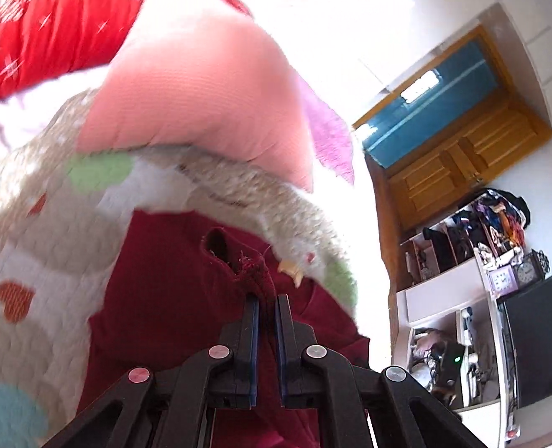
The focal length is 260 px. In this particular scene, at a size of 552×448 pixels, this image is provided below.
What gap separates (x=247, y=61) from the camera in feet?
1.100

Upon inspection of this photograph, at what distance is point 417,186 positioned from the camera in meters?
2.522

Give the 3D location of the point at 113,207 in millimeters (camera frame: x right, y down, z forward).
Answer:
(-191, -23, 261)

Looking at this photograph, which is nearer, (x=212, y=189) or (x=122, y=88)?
(x=122, y=88)

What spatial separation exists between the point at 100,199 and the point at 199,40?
10.13 inches

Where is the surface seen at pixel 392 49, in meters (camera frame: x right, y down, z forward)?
(0.814, -1.216, 1.348)

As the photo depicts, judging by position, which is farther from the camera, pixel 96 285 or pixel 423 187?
pixel 423 187

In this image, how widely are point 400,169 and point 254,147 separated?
9.780ft

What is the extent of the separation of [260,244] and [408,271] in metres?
2.091

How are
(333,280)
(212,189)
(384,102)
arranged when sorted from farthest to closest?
1. (384,102)
2. (333,280)
3. (212,189)

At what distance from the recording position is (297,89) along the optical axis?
0.436 m

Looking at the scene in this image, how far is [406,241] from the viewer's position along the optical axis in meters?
2.177

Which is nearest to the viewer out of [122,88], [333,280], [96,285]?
[96,285]

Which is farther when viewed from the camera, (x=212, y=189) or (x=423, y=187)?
(x=423, y=187)

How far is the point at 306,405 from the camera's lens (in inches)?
2.52

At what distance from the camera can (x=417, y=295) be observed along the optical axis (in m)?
1.512

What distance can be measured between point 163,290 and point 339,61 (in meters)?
1.837

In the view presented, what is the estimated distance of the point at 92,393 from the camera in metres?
0.146

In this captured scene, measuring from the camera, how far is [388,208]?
2.484 meters

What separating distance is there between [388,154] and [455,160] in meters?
0.923

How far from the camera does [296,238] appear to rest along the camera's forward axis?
1.435ft

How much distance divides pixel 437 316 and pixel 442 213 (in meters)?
1.180

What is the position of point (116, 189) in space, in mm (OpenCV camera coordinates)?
(-194, -45, 271)
